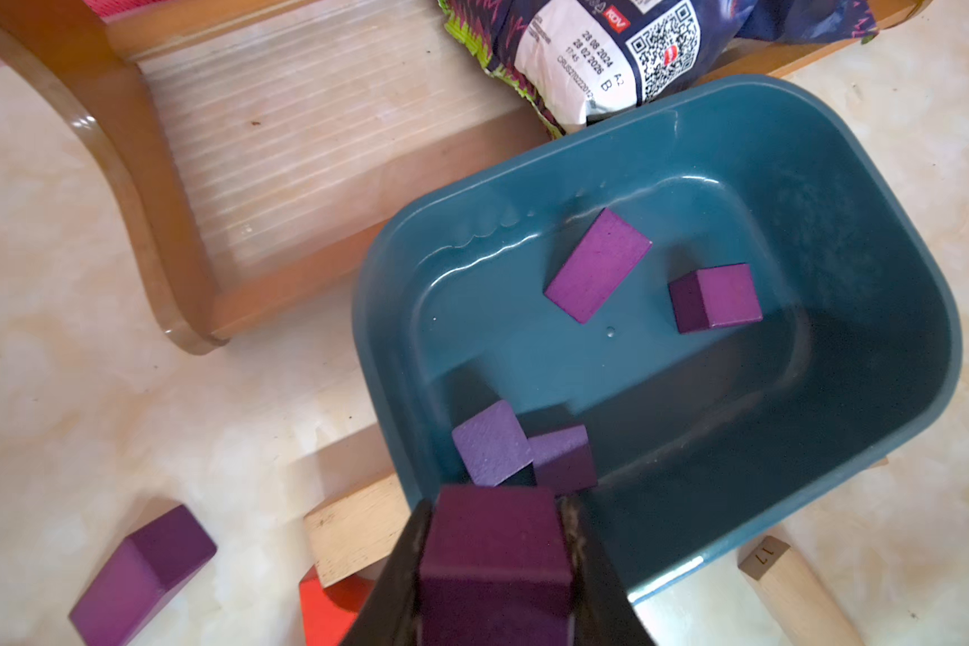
Q: If I'm setting the teal storage bin at 735,419 down, will it need more room than the dark purple cube at 712,296?
(A) yes (B) no
A: A
Q: Would a sleeve tailored to the teal storage bin at 735,419 be too loose on the purple brick at 611,248?
(A) yes (B) no
A: A
Q: Does the dark purple cube at 712,296 come after or before the image centre in a left-to-right scan?
(A) before (B) after
A: B
Q: With pixel columns counted from the left edge, is the centre column minus the teal storage bin at 735,419's column positive or negative?
(A) negative (B) positive
A: A
Q: Would turning the camera to the right make the dark purple cube at 712,296 drift toward the edge of the frame?
(A) no (B) yes
A: A
